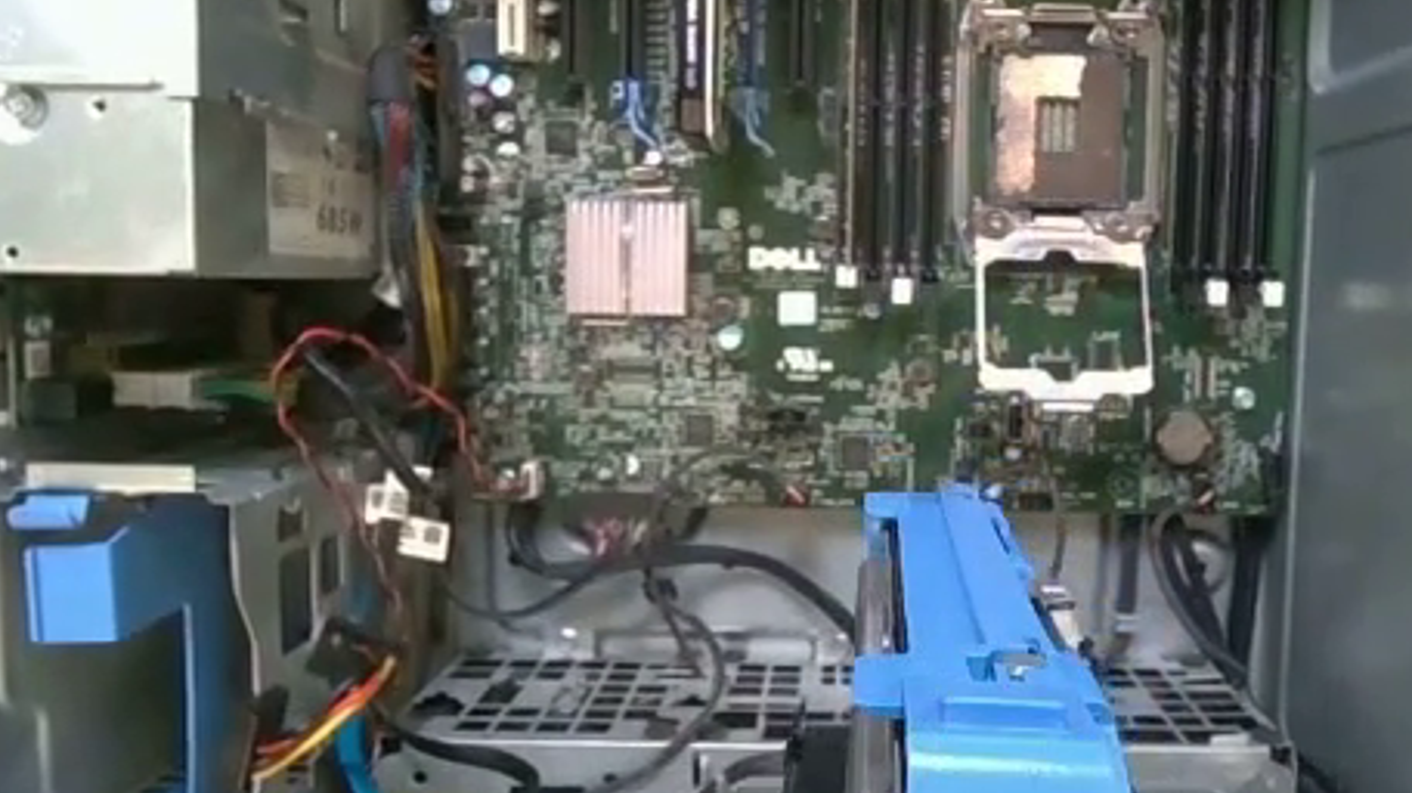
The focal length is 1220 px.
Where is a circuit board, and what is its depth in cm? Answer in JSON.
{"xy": [865, 91], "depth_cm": 44.6}
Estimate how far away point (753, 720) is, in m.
0.409
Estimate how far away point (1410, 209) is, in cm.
37.2
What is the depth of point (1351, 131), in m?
0.415
